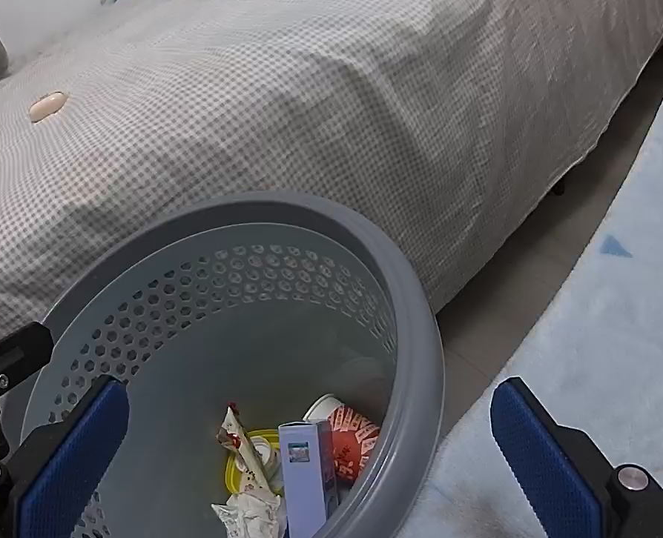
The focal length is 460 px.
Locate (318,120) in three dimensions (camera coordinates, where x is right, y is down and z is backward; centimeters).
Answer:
(-1.0, -12.0, -35.5)

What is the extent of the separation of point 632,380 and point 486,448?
7.0 centimetres

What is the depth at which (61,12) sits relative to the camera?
1215 mm

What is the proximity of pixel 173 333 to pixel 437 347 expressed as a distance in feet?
0.786

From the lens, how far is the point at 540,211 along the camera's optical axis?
78.9 cm

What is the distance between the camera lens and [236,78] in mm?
328

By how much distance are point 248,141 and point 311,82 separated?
0.073m

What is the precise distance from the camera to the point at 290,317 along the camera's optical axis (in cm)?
34.7

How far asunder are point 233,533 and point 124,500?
0.291 feet

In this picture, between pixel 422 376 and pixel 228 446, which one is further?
pixel 228 446

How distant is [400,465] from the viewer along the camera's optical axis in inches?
5.74

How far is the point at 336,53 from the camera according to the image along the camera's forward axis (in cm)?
35.0

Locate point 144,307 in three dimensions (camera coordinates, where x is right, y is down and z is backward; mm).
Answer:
(-140, 30, -322)

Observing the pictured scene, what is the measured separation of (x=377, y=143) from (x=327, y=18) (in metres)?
0.125

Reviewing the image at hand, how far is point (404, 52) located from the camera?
374 millimetres

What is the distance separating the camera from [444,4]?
0.383 metres

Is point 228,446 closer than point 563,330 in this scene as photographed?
No

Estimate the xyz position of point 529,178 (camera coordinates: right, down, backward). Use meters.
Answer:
(0.287, -0.127, -0.604)

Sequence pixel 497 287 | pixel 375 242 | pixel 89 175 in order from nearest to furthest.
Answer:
pixel 375 242 < pixel 89 175 < pixel 497 287

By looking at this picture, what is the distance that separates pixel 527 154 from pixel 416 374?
0.509 metres

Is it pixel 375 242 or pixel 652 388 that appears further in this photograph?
pixel 375 242

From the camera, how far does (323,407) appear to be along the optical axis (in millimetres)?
389

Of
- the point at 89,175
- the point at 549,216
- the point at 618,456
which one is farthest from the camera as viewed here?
the point at 549,216
